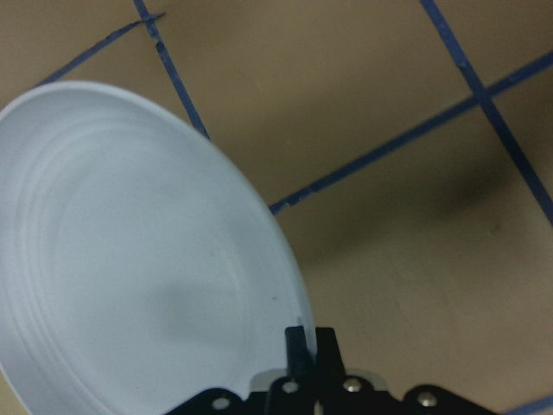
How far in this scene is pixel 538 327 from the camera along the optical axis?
1.075ft

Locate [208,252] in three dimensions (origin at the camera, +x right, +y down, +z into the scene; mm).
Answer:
(-32, 20, 183)

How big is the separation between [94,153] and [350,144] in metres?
0.237

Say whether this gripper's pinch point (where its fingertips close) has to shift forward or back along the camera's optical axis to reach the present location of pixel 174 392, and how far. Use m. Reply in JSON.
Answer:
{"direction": "forward", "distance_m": 0.043}

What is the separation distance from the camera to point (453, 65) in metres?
0.348

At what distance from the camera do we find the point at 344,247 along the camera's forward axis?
36.6cm

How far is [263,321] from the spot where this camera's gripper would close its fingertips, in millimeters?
26

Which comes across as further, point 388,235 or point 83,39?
point 83,39

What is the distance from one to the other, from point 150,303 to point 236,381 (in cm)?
5.7

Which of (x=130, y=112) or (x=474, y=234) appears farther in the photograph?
(x=474, y=234)

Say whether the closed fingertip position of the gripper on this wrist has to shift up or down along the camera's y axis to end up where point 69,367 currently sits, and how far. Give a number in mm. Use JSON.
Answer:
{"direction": "down", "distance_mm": 30}

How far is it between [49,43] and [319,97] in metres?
0.312

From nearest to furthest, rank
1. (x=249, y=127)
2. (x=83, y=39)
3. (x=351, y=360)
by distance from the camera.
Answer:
(x=351, y=360) → (x=249, y=127) → (x=83, y=39)

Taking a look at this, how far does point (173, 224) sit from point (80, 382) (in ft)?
0.369

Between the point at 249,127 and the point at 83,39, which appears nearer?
the point at 249,127

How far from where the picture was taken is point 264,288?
0.565ft

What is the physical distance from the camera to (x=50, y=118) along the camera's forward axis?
0.178 m

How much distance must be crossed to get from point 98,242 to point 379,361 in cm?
26.5

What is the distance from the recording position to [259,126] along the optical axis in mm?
387

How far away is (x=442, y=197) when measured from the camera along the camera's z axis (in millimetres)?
347

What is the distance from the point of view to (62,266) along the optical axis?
0.215 meters

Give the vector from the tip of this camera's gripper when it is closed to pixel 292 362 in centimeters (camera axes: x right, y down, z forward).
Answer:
(-0.8, -0.7, -2.9)

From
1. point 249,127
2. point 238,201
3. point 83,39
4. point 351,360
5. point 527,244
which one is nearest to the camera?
point 238,201

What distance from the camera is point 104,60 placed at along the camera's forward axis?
1.401 feet

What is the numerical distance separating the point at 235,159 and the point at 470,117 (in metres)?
0.215

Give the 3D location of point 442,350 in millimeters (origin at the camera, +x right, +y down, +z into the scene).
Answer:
(141, 122, 344)

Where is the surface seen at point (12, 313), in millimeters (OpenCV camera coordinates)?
(-146, 57, 219)
